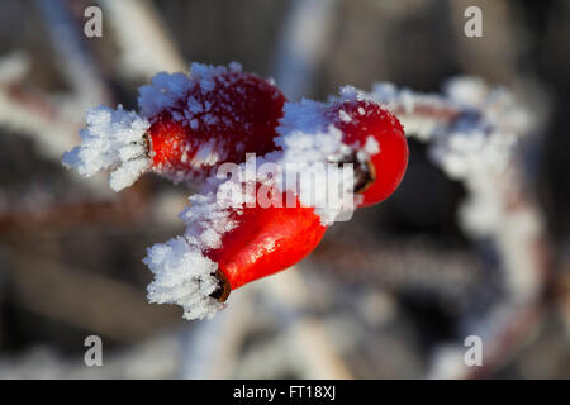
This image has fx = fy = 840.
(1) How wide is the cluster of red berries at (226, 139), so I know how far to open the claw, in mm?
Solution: Just about 35 mm.
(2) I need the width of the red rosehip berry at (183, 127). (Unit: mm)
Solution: My estimate is 13 mm.
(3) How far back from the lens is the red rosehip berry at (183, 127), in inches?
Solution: Estimated at 3.7 in.
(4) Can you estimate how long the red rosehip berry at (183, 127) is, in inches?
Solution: My estimate is 1.0 in.
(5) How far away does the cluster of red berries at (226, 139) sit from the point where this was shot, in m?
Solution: Roughly 0.093 m from the viewpoint.
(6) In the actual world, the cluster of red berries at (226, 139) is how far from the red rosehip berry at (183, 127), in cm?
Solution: Straight line: 0.5 cm.
